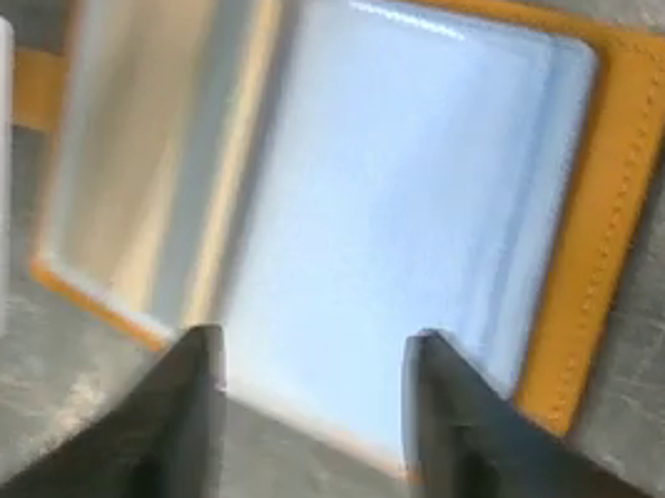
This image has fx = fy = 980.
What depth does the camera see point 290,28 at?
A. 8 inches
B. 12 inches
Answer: A.
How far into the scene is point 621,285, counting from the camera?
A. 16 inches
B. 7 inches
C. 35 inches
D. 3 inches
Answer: B.
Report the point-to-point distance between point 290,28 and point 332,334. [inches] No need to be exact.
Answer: 3 inches
